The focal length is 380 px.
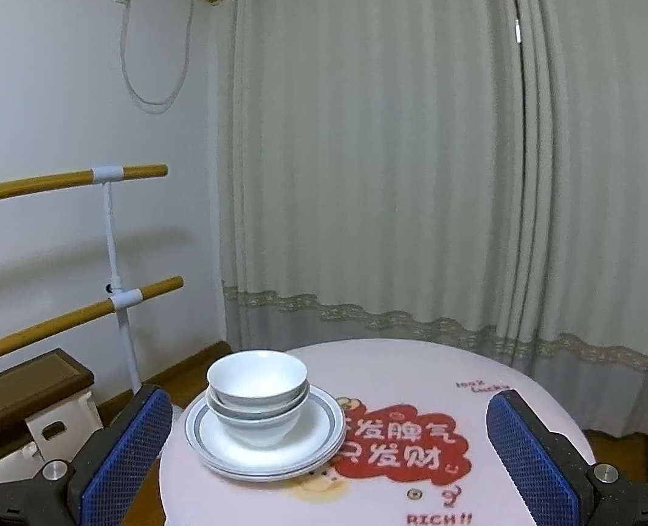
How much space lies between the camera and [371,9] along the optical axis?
1.380m

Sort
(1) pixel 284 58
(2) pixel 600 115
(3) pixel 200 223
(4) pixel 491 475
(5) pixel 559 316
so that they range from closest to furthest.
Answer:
(4) pixel 491 475
(2) pixel 600 115
(5) pixel 559 316
(1) pixel 284 58
(3) pixel 200 223

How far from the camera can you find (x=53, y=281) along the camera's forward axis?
1.272m

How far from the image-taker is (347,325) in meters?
1.762

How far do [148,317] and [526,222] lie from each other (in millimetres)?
1728

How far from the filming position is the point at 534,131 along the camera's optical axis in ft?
3.781

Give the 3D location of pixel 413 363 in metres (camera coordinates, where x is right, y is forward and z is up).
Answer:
(0.131, 0.541, -0.146)

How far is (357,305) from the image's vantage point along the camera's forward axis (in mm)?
1714

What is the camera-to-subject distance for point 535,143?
1.162 m

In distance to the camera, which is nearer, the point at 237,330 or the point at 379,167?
the point at 379,167

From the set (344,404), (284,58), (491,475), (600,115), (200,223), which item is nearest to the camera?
(491,475)

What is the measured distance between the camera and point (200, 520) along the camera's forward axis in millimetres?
261

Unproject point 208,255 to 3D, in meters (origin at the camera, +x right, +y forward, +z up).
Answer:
(-0.635, 2.071, 0.046)

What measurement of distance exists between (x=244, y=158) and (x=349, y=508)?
173.1 centimetres

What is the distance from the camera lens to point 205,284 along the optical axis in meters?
2.070

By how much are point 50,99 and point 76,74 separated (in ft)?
0.555

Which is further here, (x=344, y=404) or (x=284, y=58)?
(x=284, y=58)

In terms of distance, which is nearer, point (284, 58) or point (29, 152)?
point (29, 152)

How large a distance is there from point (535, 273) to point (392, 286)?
60.1 centimetres

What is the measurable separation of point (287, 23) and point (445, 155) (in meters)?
1.000

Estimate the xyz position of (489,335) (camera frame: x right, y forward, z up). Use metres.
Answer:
(0.674, 1.451, -0.289)

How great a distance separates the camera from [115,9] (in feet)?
4.386

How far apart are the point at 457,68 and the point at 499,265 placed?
774mm
